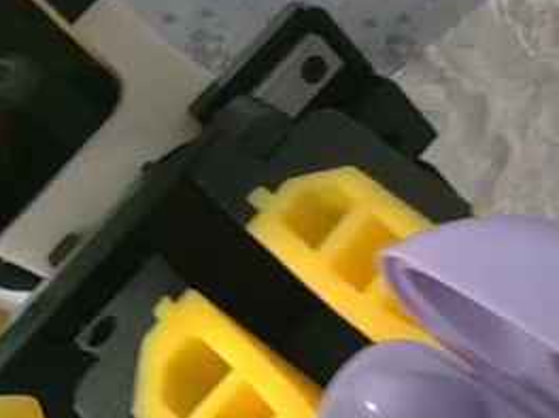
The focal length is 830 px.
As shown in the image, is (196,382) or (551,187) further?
(551,187)

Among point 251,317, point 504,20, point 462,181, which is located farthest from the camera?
point 504,20

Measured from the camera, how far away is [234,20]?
2.340ft

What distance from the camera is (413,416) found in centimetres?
9.5

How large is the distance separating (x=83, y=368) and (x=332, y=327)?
47 millimetres

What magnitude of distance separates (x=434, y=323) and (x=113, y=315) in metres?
0.066

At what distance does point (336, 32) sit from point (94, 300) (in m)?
0.070

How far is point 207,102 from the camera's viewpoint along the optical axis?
0.170 metres

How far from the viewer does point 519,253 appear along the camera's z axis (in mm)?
89

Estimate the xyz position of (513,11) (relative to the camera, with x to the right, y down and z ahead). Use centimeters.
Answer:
(18.0, -15.3, 61.4)

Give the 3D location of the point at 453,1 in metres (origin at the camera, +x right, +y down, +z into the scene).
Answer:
(0.156, -0.187, 0.720)

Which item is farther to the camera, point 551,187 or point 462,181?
point 462,181

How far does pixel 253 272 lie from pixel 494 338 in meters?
0.075

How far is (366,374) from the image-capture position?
4.01 inches

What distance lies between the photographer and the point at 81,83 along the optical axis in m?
0.136

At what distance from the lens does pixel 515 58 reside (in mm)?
586

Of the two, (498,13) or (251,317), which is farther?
(498,13)

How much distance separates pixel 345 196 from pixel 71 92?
0.046 m

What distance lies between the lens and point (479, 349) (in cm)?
10.1

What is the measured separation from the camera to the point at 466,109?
0.598 m

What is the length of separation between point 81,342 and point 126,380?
0.056 ft

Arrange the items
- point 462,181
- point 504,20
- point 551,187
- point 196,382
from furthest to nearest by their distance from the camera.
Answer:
point 504,20 → point 462,181 → point 551,187 → point 196,382

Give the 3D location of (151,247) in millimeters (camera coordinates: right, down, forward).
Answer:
(-23, 7, 159)
